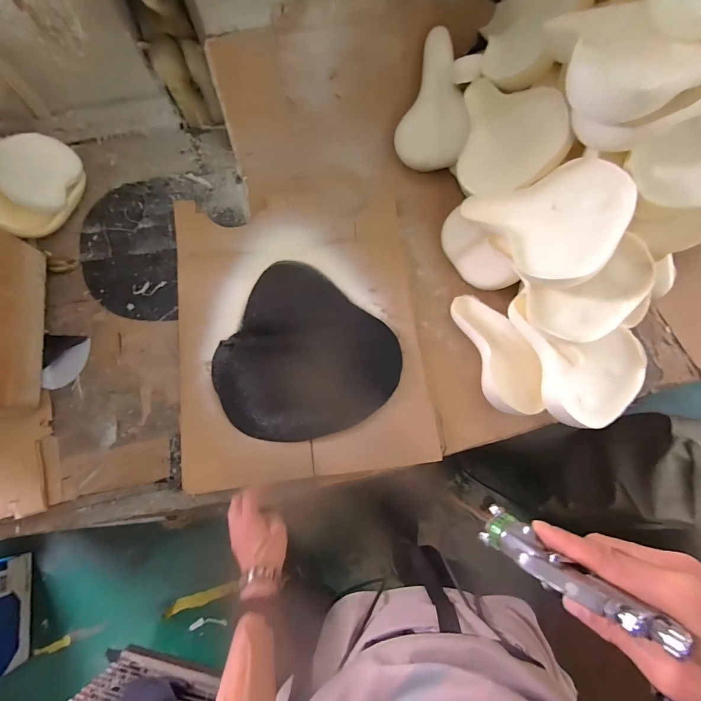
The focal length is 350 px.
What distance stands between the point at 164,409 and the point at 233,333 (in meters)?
0.195

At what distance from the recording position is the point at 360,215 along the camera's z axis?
786mm

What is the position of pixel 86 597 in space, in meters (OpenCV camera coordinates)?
(-0.978, 0.915, 1.299)

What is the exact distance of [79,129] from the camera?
0.816 meters

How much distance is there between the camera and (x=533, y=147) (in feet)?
1.988

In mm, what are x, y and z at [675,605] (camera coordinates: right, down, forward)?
(199, 156, 215)

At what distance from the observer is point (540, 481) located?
124.8 cm

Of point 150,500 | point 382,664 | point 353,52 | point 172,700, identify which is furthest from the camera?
point 172,700

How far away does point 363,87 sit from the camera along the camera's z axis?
30.84 inches

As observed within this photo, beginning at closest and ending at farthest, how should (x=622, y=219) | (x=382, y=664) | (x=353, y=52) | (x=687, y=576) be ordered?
1. (x=687, y=576)
2. (x=382, y=664)
3. (x=622, y=219)
4. (x=353, y=52)

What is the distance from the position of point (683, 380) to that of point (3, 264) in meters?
1.344

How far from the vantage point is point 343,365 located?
2.244ft

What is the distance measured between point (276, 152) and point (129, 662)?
153.8 cm

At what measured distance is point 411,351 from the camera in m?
0.708

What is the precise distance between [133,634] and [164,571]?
21.5 cm

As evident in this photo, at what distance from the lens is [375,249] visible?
0.771m

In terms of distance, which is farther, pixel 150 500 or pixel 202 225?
pixel 202 225

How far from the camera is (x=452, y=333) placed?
2.373 feet

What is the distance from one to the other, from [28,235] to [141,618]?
1.386 metres

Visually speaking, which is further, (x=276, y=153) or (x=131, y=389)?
(x=276, y=153)

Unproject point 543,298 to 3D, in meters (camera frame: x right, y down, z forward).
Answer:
(0.323, -0.088, 0.586)

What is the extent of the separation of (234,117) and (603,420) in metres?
0.917

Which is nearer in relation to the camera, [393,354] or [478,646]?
[478,646]
